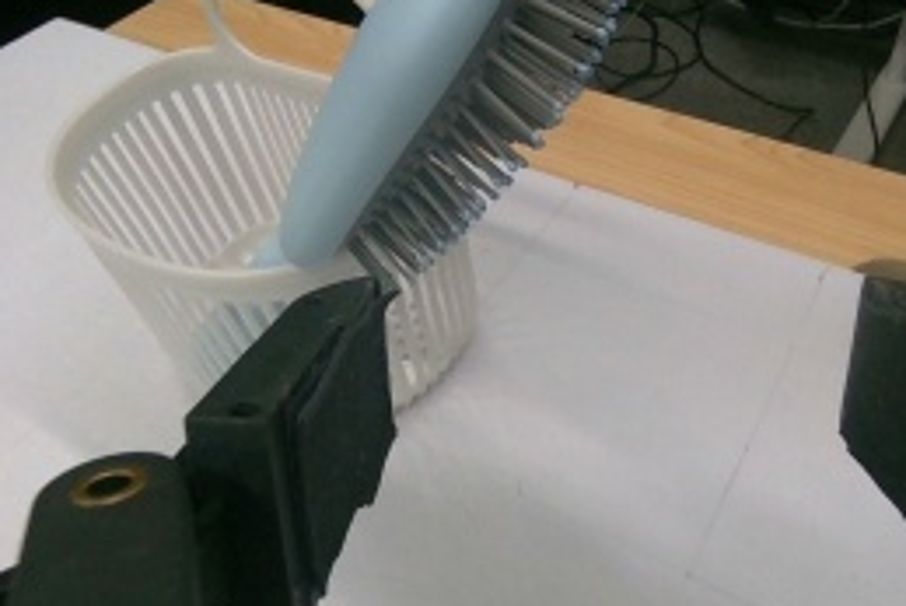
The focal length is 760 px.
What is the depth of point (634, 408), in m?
0.28
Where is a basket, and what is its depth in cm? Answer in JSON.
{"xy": [176, 155], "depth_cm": 29.6}
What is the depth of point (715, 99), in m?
1.52
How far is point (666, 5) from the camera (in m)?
1.77
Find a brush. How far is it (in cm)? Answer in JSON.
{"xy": [484, 36], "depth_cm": 13.4}
